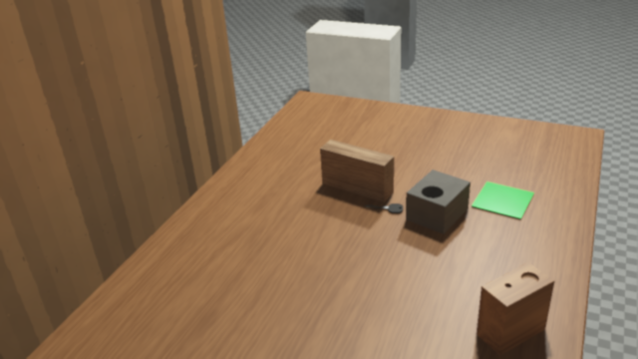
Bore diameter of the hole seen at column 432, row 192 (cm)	2.9
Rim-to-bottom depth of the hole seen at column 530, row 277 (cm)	0.4
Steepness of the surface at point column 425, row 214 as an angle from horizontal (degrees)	90
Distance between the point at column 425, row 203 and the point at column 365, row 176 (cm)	10.7
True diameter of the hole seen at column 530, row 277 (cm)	1.8
